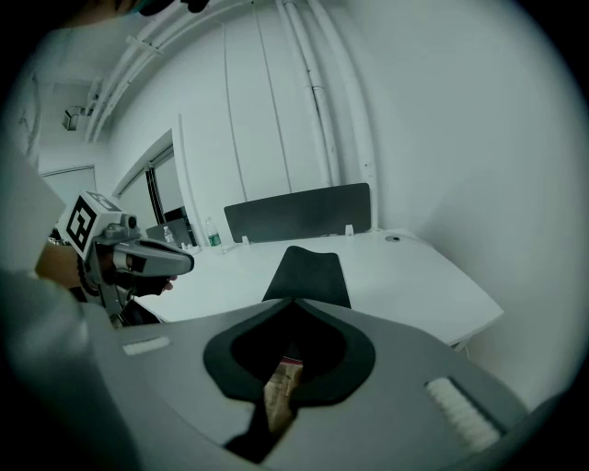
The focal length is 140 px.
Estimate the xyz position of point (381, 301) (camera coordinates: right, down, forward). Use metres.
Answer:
(0.208, 0.169, 0.281)

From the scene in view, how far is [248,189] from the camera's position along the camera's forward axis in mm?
842

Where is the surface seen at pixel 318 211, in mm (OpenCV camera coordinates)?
(121, -97, 679)

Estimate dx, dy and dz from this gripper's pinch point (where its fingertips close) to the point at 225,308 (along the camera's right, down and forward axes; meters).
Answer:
(-0.191, 0.172, 0.240)

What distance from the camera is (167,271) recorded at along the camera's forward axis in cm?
13.9

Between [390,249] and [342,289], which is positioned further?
[390,249]

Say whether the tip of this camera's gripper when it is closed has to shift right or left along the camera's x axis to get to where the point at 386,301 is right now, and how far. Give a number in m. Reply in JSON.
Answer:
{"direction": "right", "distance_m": 0.228}

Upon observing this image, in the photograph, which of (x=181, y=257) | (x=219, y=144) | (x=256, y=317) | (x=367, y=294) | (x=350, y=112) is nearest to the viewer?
(x=256, y=317)

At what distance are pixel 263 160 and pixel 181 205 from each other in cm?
108.7

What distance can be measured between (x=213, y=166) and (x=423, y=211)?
53.42 inches

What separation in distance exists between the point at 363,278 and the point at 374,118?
772 mm

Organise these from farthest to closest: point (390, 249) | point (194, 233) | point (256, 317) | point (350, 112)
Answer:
point (194, 233) → point (350, 112) → point (390, 249) → point (256, 317)

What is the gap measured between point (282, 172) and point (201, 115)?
30.80 inches

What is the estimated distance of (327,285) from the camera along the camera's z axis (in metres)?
0.37

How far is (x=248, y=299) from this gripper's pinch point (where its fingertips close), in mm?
334

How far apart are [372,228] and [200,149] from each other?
1.23m

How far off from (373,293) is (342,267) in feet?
0.49

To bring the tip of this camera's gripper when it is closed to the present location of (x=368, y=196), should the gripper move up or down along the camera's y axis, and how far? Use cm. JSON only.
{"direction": "up", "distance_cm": 21.5}

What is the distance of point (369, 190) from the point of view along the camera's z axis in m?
0.59

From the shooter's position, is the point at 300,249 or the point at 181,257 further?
the point at 300,249

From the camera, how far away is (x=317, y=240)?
70.8cm

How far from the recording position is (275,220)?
0.74 metres

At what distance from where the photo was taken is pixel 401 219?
0.68 metres

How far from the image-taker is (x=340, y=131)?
63.3 centimetres

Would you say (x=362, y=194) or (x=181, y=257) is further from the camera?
(x=362, y=194)

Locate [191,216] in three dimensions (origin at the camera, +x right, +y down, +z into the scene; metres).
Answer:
(-0.816, -0.112, 0.958)

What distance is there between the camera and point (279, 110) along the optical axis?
65.5cm
